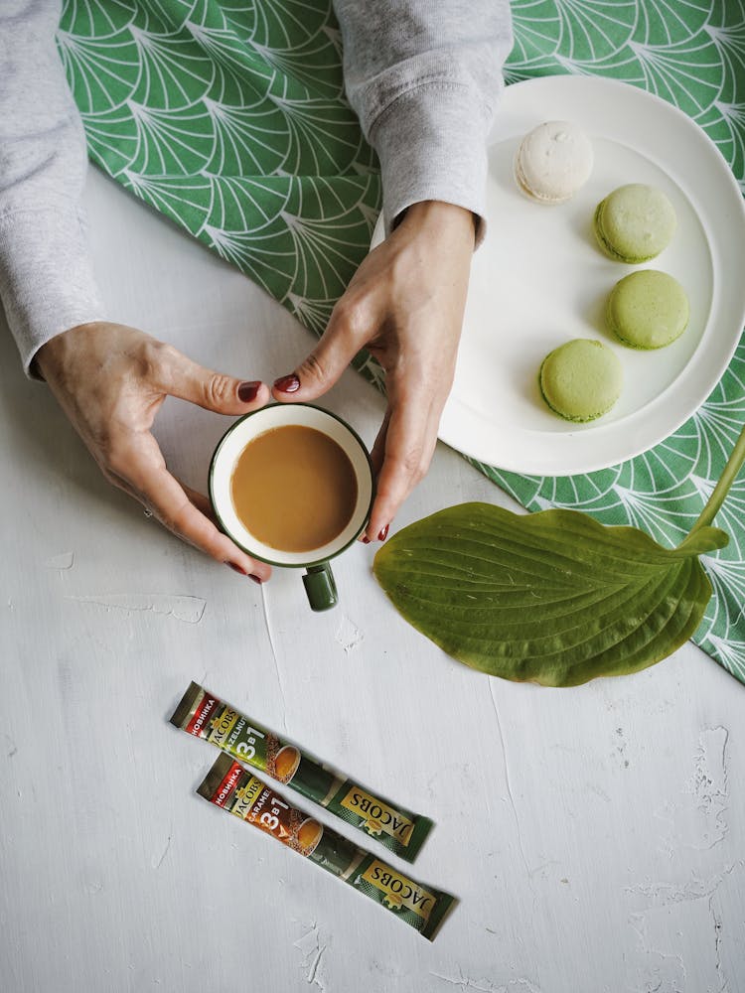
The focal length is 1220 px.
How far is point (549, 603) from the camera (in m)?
0.637
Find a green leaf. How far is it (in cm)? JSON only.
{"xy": [546, 590], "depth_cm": 63.6}
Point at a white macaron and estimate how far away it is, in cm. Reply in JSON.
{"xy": [553, 162], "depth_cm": 63.8}
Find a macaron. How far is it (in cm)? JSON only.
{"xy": [648, 309], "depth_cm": 63.8}
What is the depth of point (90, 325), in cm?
60.8
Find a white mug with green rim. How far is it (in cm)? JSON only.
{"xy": [241, 532], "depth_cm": 60.1}
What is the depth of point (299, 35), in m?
0.682
